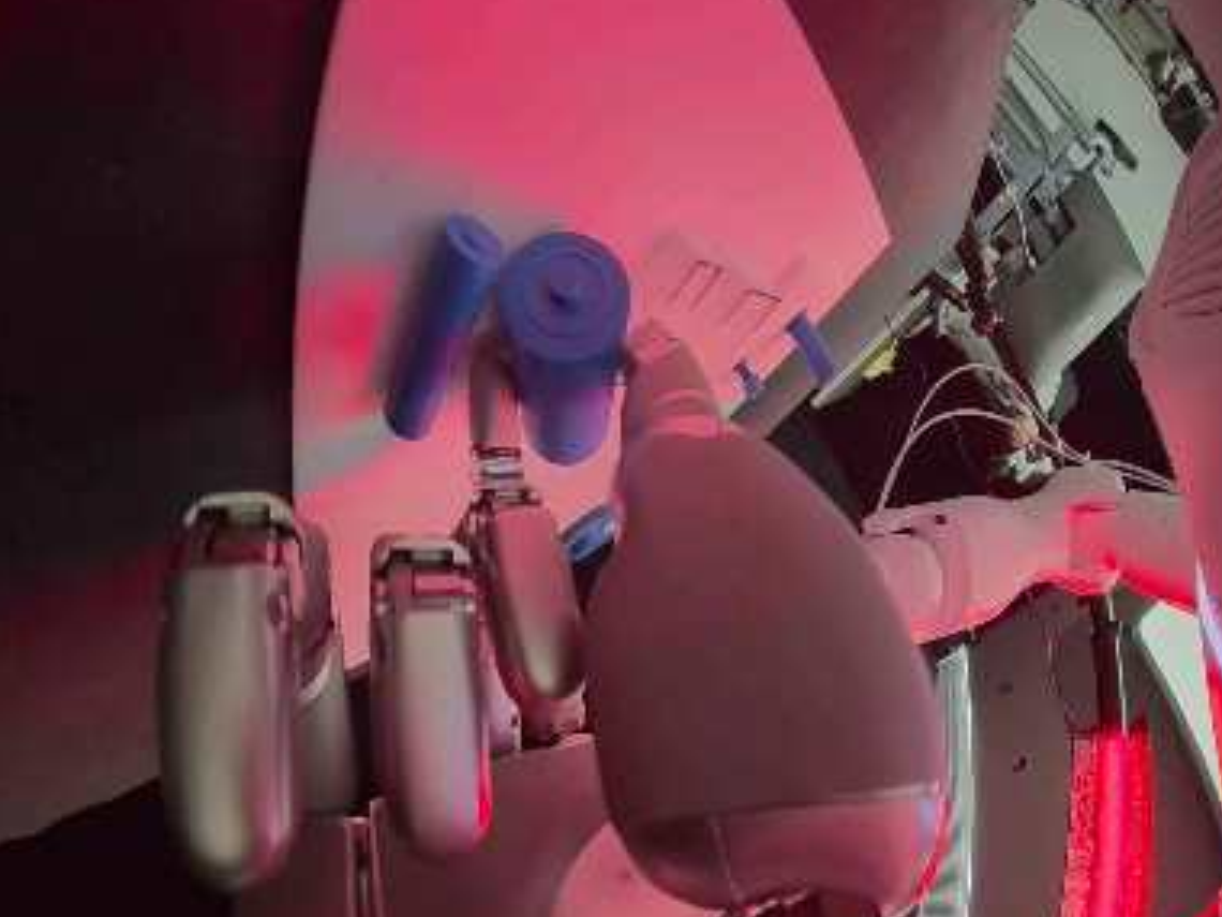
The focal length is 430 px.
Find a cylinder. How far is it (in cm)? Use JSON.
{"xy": [464, 265], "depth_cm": 7.9}
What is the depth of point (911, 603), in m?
0.325
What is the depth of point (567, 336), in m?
0.102
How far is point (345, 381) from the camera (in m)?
0.100
